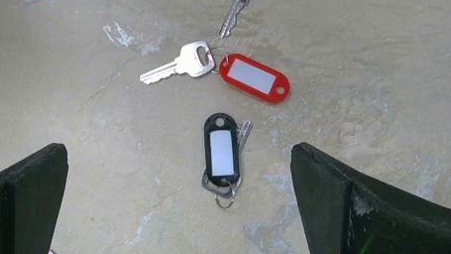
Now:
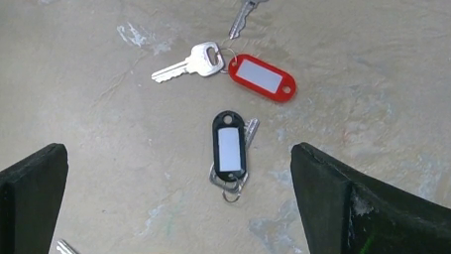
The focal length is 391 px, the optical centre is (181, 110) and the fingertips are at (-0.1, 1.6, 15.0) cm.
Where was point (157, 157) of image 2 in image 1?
[147, 162]
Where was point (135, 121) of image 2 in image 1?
[123, 125]
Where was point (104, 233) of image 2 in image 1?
[93, 242]
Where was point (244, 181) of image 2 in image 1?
[237, 185]
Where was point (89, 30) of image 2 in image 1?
[74, 30]
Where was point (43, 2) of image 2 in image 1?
[24, 1]
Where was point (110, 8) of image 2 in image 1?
[95, 7]
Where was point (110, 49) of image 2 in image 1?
[96, 49]
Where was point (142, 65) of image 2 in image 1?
[129, 67]
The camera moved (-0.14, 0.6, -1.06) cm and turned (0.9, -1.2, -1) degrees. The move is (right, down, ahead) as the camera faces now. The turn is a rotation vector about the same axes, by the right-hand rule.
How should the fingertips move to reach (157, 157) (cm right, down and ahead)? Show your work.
In image 1: (147, 162)
Lens distortion: small
Corrected for the turn = (147, 162) rotated by (-0.9, 1.2, 1) degrees = (154, 168)
Shift in y = 168 − 157 = 11 px
Pixels from centre = 168 − 110 = 58 px
Depth = (focal length × move down − pixels from centre × move ahead) / shift = (391 × 0.6 − 58 × (-1.06)) / 11 = (234.6 − (-61.48)) / 11 = 296.08 / 11 = 26.9 cm
Right of the camera = (x − centre x) × depth / focal length = (157 − 181) × 26.9 / 391 = -1.7 cm
Down from the camera = (y − centre y) × depth / focal length = (157 − 110) × 26.9 / 391 = 3.2 cm
Offset = (right, down, depth) − fingertips = (-1.7, 3.2, 26.9) − (-0.1, 1.6, 15.0) = (-1.6, 1.6, 11.9) cm
Would the fingertips close on that exact spot? no
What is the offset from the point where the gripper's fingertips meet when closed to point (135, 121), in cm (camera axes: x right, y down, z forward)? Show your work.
In image 1: (123, 125)
Lens distortion: small
Corrected for the turn = (123, 125) rotated by (-0.9, 1.2, 1) degrees = (131, 130)
Shift in y = 130 − 121 = 9 px, too small to triangulate
Depth by eye ≈ 28.5 cm
Right of the camera = (x − centre x) × depth / focal length = (135 − 181) × 28.5 / 391 = -3.4 cm
Down from the camera = (y − centre y) × depth / focal length = (121 − 110) × 28.5 / 391 = 0.8 cm
Offset = (right, down, depth) − fingertips = (-3.4, 0.8, 28.5) − (-0.1, 1.6, 15.0) = (-3.3, -0.8, 13.5) cm
Would the fingertips close on that exact spot? no
